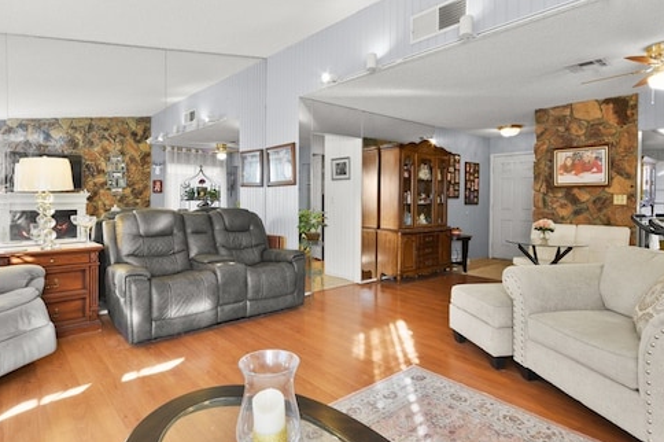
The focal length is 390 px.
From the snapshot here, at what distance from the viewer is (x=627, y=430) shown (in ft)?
6.22

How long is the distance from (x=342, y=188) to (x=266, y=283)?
2.17 metres

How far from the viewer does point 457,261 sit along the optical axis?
675cm

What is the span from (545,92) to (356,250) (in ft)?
9.92

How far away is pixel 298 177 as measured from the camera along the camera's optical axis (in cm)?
457

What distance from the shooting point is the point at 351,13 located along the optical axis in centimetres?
372

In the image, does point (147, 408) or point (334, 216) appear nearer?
point (147, 408)

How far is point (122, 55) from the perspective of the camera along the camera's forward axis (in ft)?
13.6

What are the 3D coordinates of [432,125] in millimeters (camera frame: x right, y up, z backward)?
(1669, 1593, -6463)

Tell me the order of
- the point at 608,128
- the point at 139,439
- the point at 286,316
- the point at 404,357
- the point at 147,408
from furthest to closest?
the point at 608,128 → the point at 286,316 → the point at 404,357 → the point at 147,408 → the point at 139,439

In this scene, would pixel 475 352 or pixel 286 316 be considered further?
pixel 286 316

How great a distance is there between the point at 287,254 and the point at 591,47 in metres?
3.23

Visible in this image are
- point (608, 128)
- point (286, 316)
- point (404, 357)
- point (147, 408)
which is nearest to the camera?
point (147, 408)

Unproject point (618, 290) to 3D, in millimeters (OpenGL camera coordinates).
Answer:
(1828, -437, -2565)

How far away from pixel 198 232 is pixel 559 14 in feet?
11.6

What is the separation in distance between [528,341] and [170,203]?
11.8ft

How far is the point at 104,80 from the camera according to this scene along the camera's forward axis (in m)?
4.08

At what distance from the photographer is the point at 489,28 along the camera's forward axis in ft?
8.80

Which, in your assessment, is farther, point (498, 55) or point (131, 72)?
point (131, 72)

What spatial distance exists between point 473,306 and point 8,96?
452 cm

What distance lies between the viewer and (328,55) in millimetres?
4062

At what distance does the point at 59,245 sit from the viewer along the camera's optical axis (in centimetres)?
347

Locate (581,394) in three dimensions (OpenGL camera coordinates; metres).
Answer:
(1.31, -0.91, -2.13)
